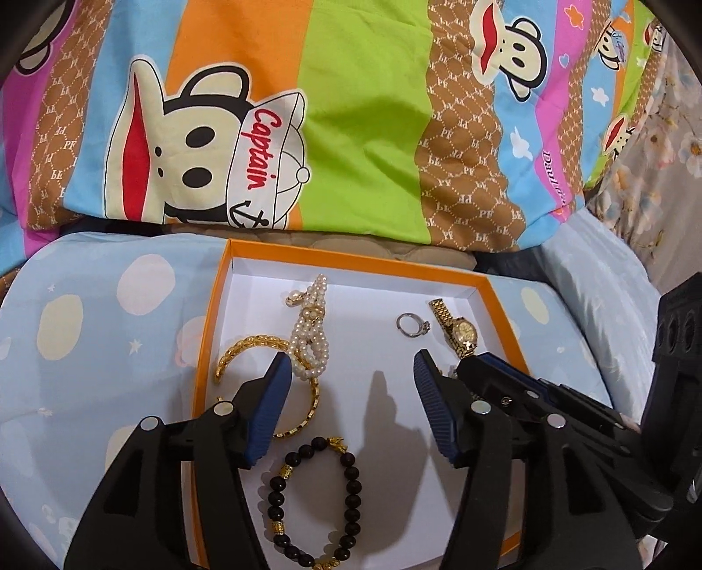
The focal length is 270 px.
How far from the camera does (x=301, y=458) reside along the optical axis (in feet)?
0.38

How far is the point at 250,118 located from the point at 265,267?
0.16m

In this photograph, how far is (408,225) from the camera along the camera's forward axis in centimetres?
29.9

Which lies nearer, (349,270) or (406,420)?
(406,420)

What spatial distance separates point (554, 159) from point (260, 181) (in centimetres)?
55.9

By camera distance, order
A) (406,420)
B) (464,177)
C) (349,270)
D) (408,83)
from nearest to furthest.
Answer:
(406,420) → (349,270) → (408,83) → (464,177)

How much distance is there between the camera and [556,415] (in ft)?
0.21

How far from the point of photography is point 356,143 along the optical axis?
0.857 ft

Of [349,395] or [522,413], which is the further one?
[349,395]

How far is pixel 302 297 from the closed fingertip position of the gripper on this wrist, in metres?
0.06

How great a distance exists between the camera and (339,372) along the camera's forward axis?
155 mm

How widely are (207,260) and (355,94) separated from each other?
21.1 centimetres

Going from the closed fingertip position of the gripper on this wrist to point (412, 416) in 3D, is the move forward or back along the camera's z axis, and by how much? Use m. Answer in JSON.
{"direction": "forward", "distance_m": 0.019}

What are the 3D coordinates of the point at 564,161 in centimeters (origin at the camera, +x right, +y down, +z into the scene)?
(46.8, -27.2, 40.6)

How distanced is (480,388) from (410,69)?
316 mm

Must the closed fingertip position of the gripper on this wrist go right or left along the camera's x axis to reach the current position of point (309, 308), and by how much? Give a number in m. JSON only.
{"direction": "left", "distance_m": 0.025}

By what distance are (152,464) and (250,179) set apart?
0.767 feet

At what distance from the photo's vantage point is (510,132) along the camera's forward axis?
12.62 inches

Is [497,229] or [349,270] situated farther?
[497,229]

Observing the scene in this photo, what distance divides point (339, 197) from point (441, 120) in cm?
15.4

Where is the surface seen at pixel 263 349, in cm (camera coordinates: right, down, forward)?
(-5.0, 3.8, 14.8)

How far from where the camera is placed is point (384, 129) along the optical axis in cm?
25.7

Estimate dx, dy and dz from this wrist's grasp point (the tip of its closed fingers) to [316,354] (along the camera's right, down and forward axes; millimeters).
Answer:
(-20, 6, 22)

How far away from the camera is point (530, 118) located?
334 mm

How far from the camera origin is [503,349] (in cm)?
18.5

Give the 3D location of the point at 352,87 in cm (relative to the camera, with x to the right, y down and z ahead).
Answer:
(0.2, -19.8, 21.9)

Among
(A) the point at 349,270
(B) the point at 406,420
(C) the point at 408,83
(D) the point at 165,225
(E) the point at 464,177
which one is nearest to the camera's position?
(B) the point at 406,420
